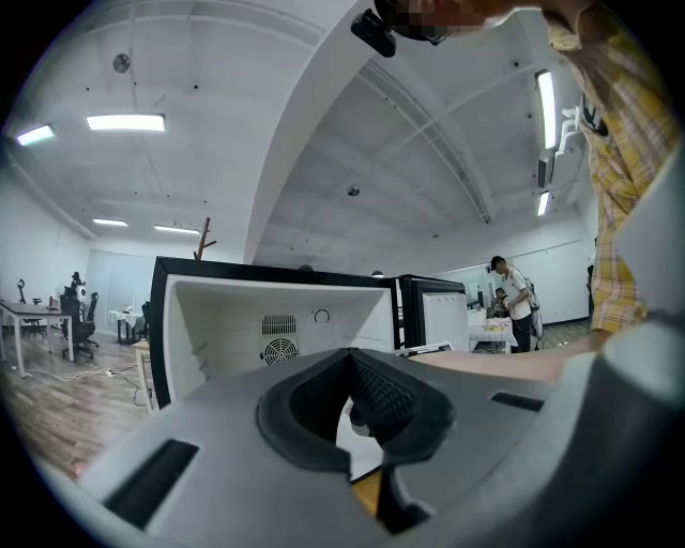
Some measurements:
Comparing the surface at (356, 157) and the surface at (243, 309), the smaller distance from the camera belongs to the surface at (243, 309).
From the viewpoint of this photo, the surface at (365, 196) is 3.28 meters away.
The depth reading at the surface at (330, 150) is 2.18 meters.
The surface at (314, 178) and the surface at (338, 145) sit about 0.82 meters from each other.
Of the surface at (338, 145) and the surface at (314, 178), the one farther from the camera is the surface at (314, 178).
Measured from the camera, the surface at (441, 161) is 2.24 meters away.
